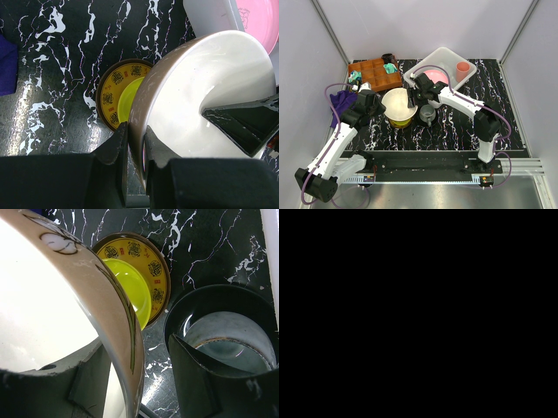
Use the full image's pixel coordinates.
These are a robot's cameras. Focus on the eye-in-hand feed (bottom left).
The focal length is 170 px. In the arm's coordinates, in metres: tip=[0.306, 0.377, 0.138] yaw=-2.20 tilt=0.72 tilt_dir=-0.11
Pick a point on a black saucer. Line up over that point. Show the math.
Black saucer: at (196, 302)
Going straight down, the gripper lands at: (170, 311)
Offset right in the picture ~ 0.035 m
Offset up in the picture ~ 0.014 m
Picture right, in the arm's axes = (cos(yaw), sin(yaw)) = (cos(-2.20), sin(-2.20)) = (-0.589, -0.808)
Picture up, in the arm's axes = (-sin(yaw), cos(yaw)) = (0.808, -0.589)
Move = offset right * picture right + offset up * picture up = 0.035 * (-0.589, -0.808) + 0.014 * (0.808, -0.589) = (-0.009, -0.037) m
Target = tip + move = (0.306, 0.377) + (-0.009, -0.037) = (0.297, 0.340) m
Length of the move = sqrt((-0.009)**2 + (-0.037)**2) = 0.038 m
Lined up before the move (within 0.02 m)? 0.038 >= 0.02, so no
